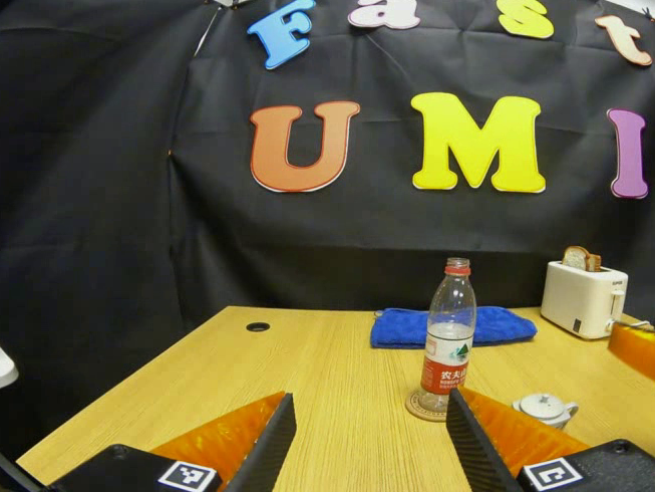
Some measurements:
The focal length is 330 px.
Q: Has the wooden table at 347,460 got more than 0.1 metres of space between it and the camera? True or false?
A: True.
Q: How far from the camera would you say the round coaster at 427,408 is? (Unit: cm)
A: Somewhere near 33.8 centimetres.
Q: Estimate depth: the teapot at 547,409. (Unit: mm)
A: Maybe 214 millimetres.
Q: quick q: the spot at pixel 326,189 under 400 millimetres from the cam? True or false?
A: False.
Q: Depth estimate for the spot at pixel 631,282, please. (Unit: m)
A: Roughly 0.566 metres from the viewpoint.
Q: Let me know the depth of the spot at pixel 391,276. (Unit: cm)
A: Depth: 77.9 centimetres.
